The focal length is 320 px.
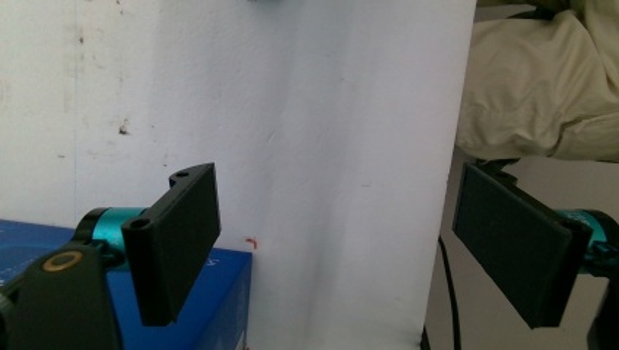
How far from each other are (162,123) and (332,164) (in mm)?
136

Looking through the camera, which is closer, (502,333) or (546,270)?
(546,270)

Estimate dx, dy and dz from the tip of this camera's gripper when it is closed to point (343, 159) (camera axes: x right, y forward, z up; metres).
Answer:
(0.016, 0.126, 0.018)

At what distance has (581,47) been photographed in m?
0.323

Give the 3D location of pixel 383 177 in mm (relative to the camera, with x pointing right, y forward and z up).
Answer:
(57, 238, -2)

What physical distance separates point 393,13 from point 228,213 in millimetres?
194

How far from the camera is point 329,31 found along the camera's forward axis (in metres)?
0.230

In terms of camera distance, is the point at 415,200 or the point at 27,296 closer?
the point at 27,296

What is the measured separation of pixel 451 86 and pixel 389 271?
0.146 meters

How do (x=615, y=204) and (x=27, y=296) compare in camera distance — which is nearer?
(x=27, y=296)

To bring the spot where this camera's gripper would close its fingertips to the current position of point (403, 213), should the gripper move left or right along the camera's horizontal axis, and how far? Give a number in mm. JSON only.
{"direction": "right", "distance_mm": 62}

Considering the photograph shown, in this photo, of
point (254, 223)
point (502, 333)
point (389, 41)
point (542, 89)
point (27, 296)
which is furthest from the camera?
point (502, 333)

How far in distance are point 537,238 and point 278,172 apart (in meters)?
0.189

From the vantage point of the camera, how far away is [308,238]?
0.810ft

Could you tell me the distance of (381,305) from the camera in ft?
0.812

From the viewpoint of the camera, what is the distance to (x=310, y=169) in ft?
0.793

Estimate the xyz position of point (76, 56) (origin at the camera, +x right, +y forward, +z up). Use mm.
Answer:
(-180, 244, 92)

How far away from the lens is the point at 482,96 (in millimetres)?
344

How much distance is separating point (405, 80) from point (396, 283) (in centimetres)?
15.4

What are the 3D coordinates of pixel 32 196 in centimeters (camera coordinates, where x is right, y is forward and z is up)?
(-22.7, 25.9, -1.8)

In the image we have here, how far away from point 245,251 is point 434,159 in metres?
0.161

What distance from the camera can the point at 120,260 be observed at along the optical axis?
0.246 ft

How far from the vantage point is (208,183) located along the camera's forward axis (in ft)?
0.325

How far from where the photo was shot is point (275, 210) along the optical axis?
247 millimetres

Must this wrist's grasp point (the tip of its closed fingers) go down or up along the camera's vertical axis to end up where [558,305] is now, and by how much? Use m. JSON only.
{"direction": "down", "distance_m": 0.023}

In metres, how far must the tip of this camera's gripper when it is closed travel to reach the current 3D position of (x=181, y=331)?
0.107

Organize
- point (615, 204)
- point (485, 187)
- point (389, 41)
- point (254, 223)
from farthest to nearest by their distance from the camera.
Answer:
point (615, 204)
point (254, 223)
point (389, 41)
point (485, 187)
